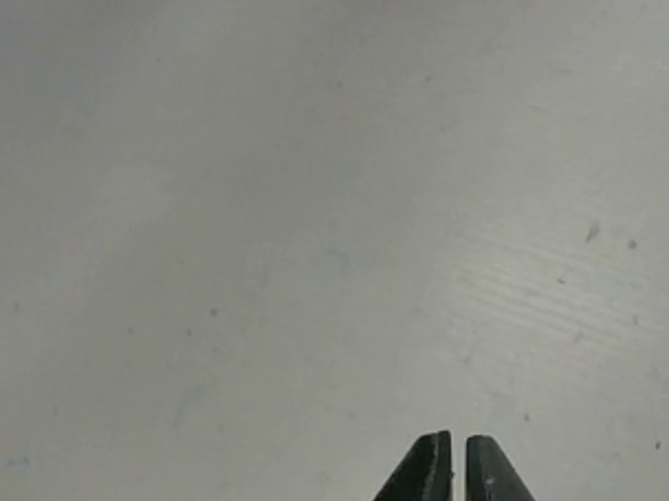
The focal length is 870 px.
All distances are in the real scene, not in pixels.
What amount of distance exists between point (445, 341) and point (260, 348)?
0.09 metres

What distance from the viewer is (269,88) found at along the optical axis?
0.41 metres

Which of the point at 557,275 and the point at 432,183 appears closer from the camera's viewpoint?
the point at 557,275

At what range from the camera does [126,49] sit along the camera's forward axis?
1.562 feet

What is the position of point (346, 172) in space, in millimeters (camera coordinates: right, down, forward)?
(6, -31, 365)

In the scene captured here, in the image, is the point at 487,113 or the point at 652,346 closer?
the point at 652,346

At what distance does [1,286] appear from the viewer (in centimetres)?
47.7

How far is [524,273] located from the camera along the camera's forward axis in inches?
11.88

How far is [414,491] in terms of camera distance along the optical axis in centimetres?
10.9

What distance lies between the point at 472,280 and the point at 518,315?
0.079 ft

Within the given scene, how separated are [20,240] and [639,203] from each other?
0.33 meters

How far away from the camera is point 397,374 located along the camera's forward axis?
31.9 cm

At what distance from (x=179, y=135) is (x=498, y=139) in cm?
17.0

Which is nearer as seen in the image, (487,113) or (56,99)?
(487,113)

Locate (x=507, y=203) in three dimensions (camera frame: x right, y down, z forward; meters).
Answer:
(0.063, -0.017, 0.315)

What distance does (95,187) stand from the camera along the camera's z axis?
457mm

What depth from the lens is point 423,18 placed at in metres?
0.37

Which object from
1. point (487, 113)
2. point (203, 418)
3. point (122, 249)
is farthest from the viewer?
point (122, 249)

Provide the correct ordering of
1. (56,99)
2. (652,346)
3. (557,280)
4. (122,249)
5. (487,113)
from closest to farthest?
(652,346) → (557,280) → (487,113) → (122,249) → (56,99)

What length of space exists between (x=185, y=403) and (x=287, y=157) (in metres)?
0.11

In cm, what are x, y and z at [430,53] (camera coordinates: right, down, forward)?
(3.9, -7.9, 35.8)

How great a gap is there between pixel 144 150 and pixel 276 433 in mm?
169

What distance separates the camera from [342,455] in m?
0.32
